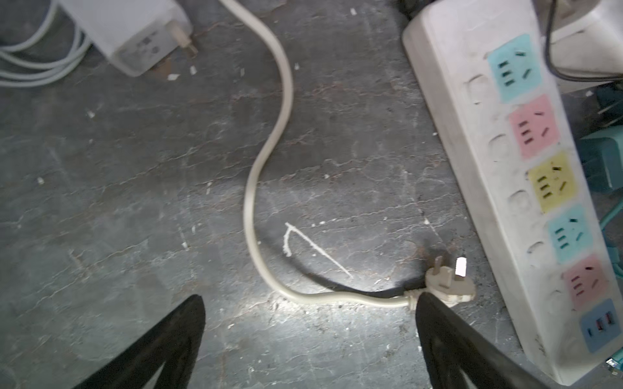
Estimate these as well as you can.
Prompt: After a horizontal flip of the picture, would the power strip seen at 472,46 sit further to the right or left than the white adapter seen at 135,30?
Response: Left.

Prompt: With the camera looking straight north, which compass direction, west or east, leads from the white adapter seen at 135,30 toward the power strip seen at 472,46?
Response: East.

